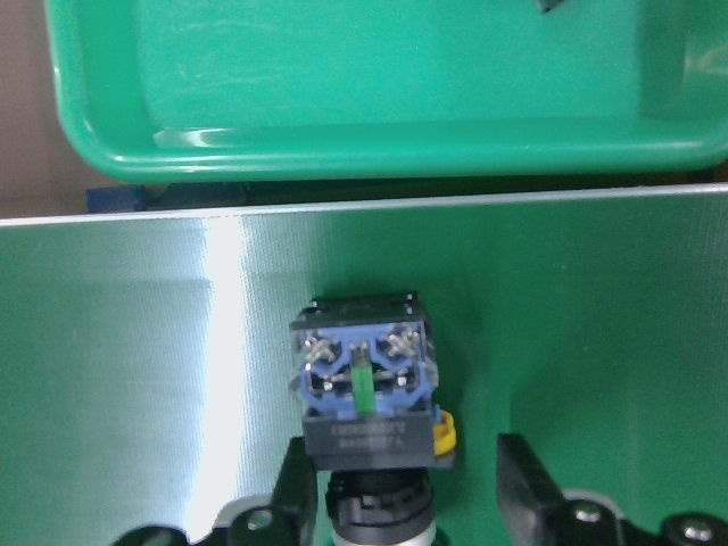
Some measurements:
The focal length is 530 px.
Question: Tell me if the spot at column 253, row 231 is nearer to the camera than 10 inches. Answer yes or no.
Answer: Yes.

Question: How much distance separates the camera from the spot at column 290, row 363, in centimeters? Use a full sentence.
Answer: From where the picture was taken, the spot at column 290, row 363 is about 15.6 centimeters away.

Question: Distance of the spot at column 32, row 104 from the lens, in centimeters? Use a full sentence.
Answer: The camera sees the spot at column 32, row 104 at a depth of 22.0 centimeters.

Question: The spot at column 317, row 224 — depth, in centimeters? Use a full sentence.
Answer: The distance between the lens and the spot at column 317, row 224 is 14.8 centimeters.

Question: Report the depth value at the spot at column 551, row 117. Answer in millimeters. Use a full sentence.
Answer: The distance from the camera to the spot at column 551, row 117 is 202 millimeters.

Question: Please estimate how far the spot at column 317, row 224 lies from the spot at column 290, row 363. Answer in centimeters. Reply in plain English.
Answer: Straight-line distance, the spot at column 317, row 224 to the spot at column 290, row 363: 4.2 centimeters.

